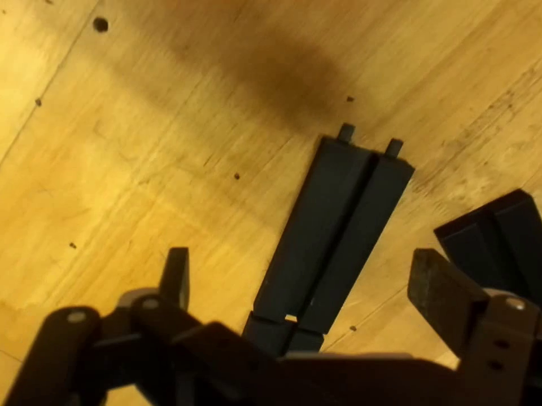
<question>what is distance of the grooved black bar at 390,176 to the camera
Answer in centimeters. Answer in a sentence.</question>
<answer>The estimated depth of the grooved black bar at 390,176 from the camera is 28.5 cm.</answer>
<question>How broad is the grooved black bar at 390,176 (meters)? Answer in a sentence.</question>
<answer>Measured across, the grooved black bar at 390,176 comes to 0.028 m.</answer>
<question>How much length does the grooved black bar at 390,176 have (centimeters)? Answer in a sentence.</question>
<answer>The physical length of the grooved black bar at 390,176 comes to roughly 15.2 cm.</answer>
